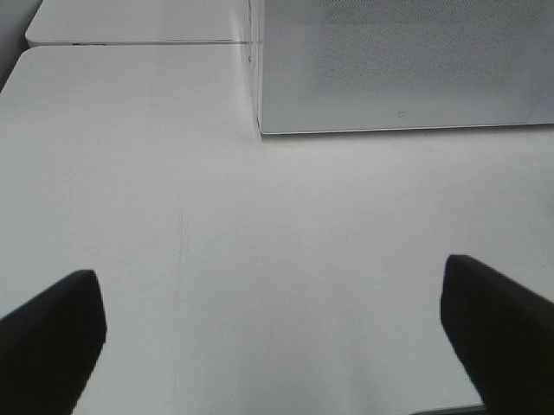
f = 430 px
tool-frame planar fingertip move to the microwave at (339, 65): 8 centimetres to the right, then 3 centimetres up
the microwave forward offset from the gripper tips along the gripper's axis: 38 centimetres
